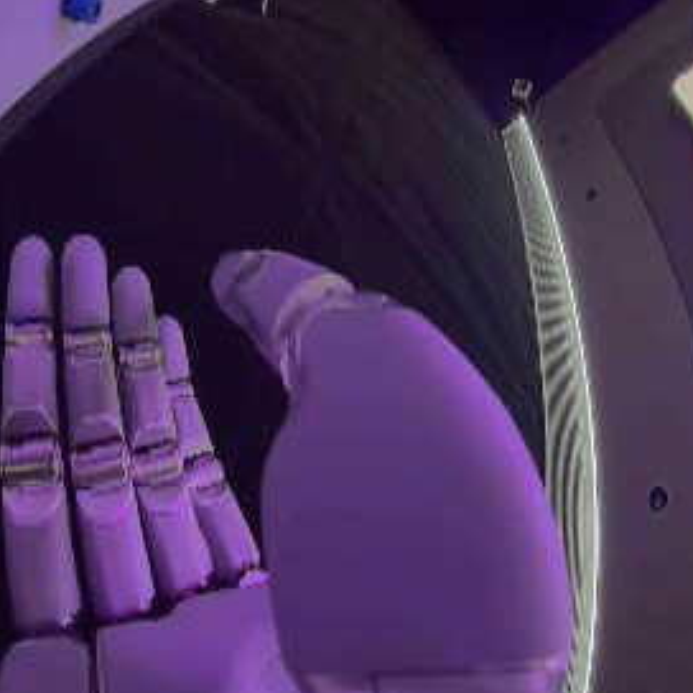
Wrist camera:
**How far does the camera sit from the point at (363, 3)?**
Roughly 148.0 cm.

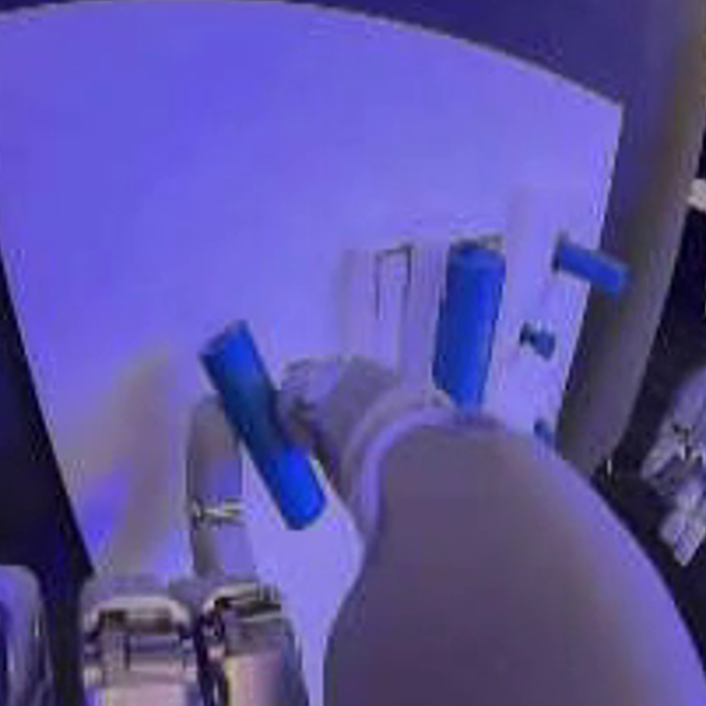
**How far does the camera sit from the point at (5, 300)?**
Roughly 9.7 cm.

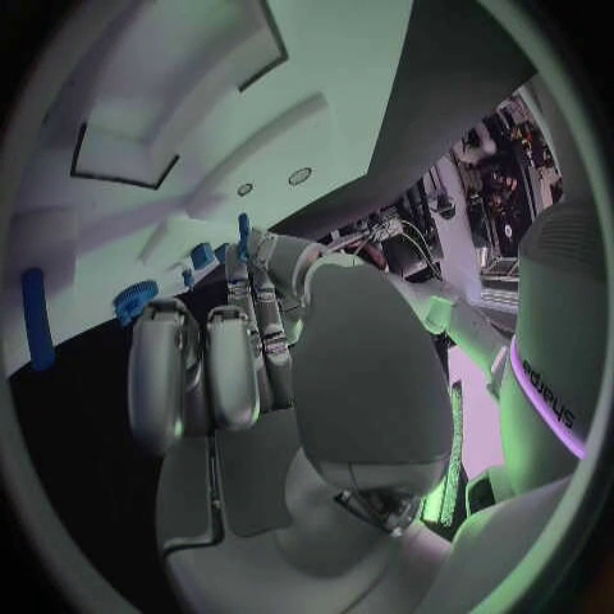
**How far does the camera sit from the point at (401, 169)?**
Roughly 24.2 cm.

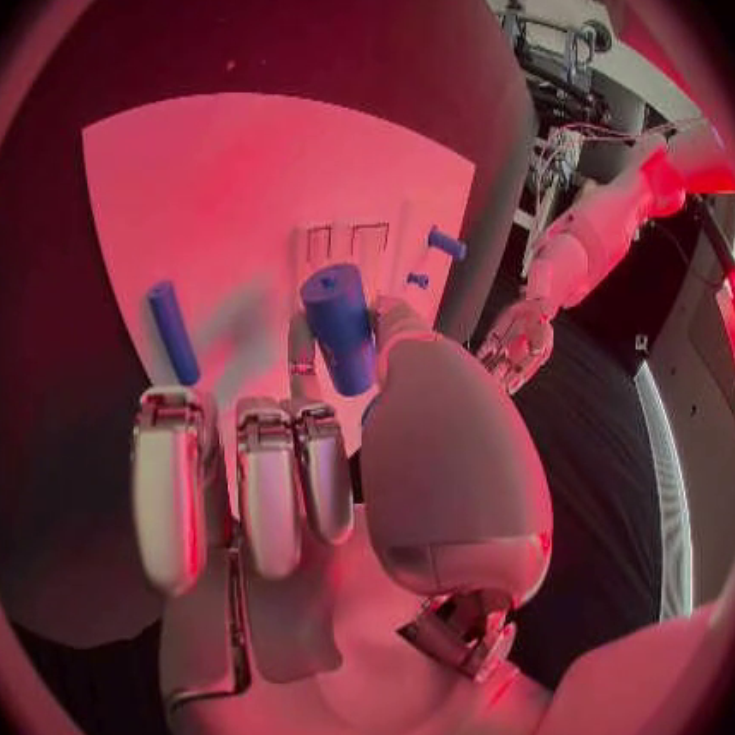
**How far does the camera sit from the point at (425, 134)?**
Roughly 17.9 cm.

